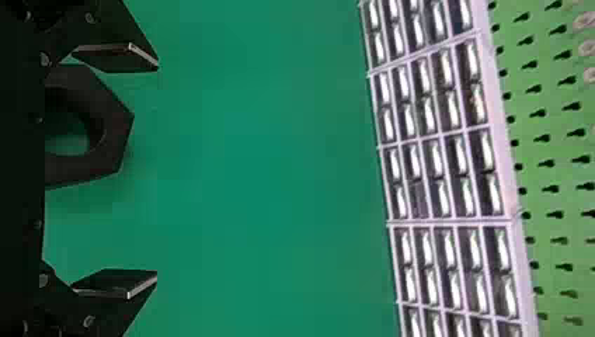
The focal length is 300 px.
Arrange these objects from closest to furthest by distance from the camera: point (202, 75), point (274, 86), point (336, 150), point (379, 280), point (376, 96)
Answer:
point (202, 75)
point (274, 86)
point (336, 150)
point (379, 280)
point (376, 96)

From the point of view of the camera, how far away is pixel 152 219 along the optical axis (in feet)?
0.98

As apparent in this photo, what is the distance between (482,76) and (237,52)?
1.362ft

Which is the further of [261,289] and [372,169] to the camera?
[372,169]

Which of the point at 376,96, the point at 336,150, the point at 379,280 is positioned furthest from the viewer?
the point at 376,96

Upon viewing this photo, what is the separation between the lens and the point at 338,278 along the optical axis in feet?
1.65

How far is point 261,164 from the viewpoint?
0.41m

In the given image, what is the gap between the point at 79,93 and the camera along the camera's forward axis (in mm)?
221

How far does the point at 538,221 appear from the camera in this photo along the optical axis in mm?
596

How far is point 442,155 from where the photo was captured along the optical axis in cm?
56.9

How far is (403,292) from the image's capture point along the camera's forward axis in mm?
619

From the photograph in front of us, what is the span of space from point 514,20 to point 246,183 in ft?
2.12

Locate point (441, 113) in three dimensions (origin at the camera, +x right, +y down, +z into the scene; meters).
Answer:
(0.268, -0.110, 0.567)

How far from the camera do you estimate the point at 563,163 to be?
0.57 metres

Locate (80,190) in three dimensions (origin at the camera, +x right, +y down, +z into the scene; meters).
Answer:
(-0.188, 0.016, 0.259)

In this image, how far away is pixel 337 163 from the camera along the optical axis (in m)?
0.54

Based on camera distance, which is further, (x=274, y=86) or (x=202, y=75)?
(x=274, y=86)

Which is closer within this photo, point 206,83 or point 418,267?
point 206,83

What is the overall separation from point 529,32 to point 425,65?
22.7cm

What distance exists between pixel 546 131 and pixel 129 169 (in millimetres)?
713

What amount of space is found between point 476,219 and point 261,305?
402 millimetres

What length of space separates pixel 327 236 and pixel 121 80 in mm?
357

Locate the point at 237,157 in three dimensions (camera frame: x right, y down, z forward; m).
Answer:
(-0.078, -0.017, 0.386)
